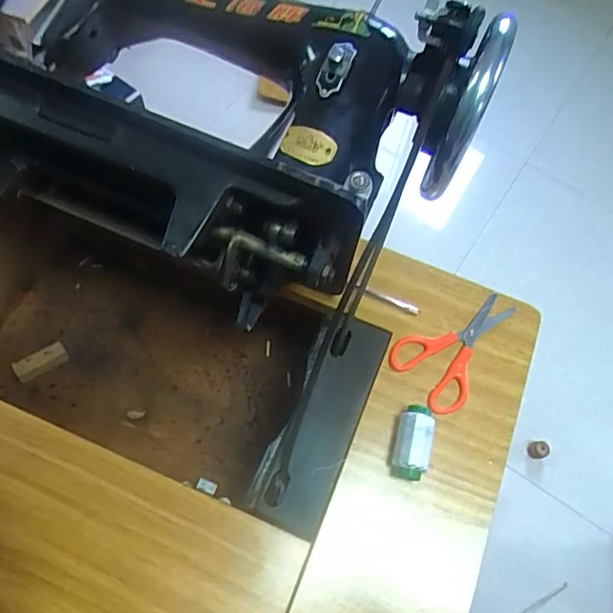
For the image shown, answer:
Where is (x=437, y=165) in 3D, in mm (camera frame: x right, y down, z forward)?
(96, -103, 377)

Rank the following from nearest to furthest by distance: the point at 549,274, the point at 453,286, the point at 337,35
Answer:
the point at 337,35 < the point at 453,286 < the point at 549,274

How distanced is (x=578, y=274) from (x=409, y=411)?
1.102 meters

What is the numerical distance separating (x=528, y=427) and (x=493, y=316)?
0.801 metres

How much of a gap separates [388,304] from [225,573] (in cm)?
24.3

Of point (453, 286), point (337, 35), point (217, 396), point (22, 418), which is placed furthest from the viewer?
point (217, 396)

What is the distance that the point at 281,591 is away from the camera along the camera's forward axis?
0.363m

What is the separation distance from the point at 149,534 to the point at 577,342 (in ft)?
3.871

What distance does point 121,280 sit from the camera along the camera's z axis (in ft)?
2.169

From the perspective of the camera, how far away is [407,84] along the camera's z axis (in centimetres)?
38.4

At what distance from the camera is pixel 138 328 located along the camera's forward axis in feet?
2.146

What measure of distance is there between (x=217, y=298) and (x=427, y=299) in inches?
11.67

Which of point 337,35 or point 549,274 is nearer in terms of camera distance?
point 337,35

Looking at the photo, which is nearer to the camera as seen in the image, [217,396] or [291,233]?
[291,233]

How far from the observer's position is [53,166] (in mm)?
368

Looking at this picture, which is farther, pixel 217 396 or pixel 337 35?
pixel 217 396

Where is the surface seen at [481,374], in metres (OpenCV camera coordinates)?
(0.146, 0.056, 0.430)

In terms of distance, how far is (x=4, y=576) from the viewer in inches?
13.92

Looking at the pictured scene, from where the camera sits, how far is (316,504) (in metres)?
0.388

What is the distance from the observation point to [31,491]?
37.7 cm

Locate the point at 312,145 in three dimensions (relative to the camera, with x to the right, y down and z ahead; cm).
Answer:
(0.4, -10.5, 33.7)

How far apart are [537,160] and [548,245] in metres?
0.251

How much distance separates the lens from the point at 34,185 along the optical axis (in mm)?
408
